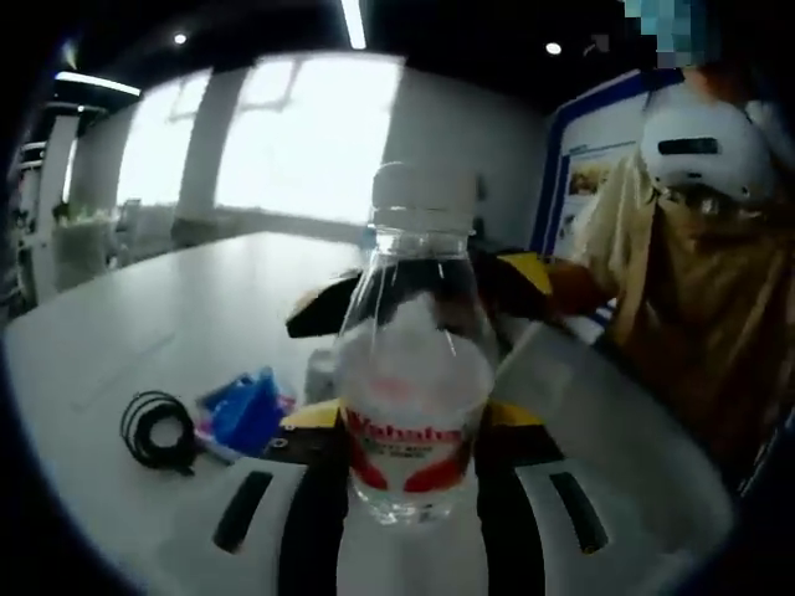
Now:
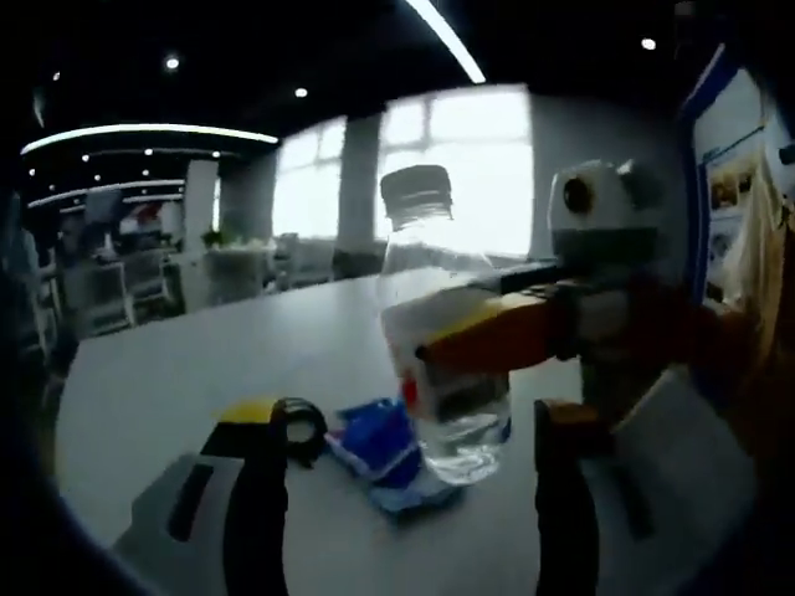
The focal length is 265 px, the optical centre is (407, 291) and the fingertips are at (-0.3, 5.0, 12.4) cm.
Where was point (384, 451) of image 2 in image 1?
[259, 438]
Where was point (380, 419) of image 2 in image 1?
[246, 401]
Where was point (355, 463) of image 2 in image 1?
[236, 459]
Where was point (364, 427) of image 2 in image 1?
[232, 414]
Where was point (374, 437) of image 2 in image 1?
[243, 424]
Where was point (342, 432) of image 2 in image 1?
[209, 424]
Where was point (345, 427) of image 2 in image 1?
[210, 417]
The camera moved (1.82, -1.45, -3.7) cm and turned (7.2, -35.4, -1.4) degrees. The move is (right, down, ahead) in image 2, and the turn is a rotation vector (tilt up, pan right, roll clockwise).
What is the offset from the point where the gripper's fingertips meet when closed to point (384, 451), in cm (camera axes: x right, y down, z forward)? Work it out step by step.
In image 1: (259, 438)
Lens distortion: too large to triangulate
Depth ≈ 29.4 cm
Right of the camera ≈ -3.0 cm
Down from the camera ≈ 20.5 cm
Offset = (right, down, depth) - fingertips = (-3.0, 20.5, 29.4) - (-0.3, 5.0, 12.4) = (-2.7, 15.5, 17.0) cm
Would the fingertips close on that exact spot? no
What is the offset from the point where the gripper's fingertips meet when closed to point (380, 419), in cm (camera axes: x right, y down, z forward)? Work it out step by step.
In image 1: (246, 401)
Lens distortion: too large to triangulate
Depth ≈ 32.6 cm
Right of the camera ≈ -3.7 cm
Down from the camera ≈ 17.2 cm
Offset = (right, down, depth) - fingertips = (-3.7, 17.2, 32.6) - (-0.3, 5.0, 12.4) = (-3.4, 12.2, 20.2) cm
Would the fingertips close on that exact spot? no
